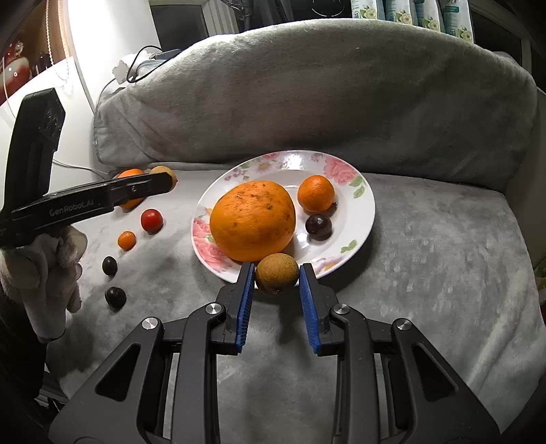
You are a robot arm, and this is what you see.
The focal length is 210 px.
For the floral white plate at (287, 168), the stationary target, which direction must the grey cushion at (442, 259) be moved horizontally in the image? -> left
To get the grey cushion at (442, 259) over to the floral white plate at (287, 168), would it have to move closer to the camera or farther from the camera? -> farther
In this photo, would you say the grey cushion at (442, 259) is down or up from the floral white plate at (287, 168)? -> down
Relative to the red tomato at (150, 219), is the grey cushion at (442, 259) closer to or farther from the camera? -> closer
The red tomato at (150, 219) is fixed in place; which horizontal direction should the dark cherry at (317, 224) be shifted to reach it? -> left
I need to know whether the dark cherry is narrow enough for fingers that open to 5cm. Is it? True or false? -> true
